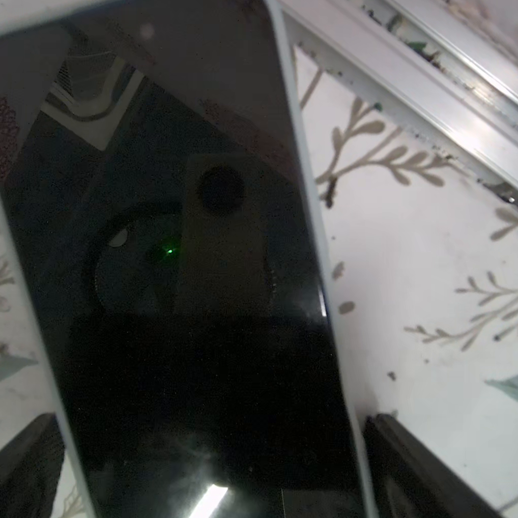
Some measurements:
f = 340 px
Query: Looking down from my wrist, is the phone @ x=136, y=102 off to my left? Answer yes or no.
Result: yes
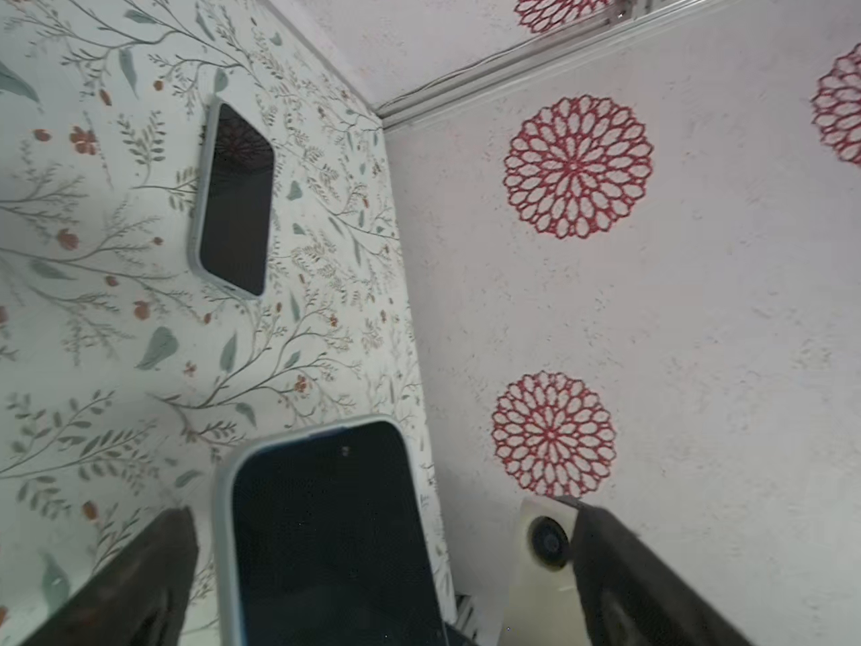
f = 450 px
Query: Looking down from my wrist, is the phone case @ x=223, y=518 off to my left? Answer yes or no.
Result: yes
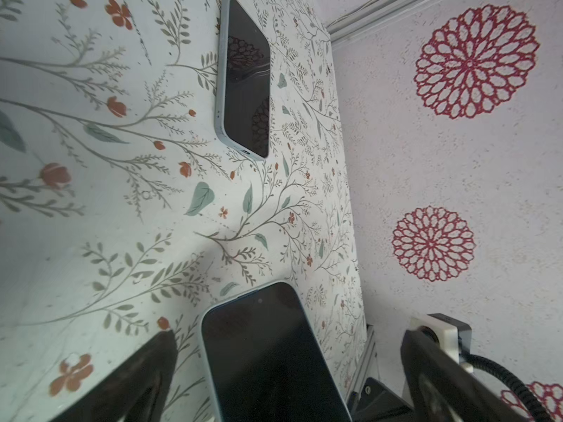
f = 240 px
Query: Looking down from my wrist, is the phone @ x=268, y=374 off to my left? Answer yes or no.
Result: yes
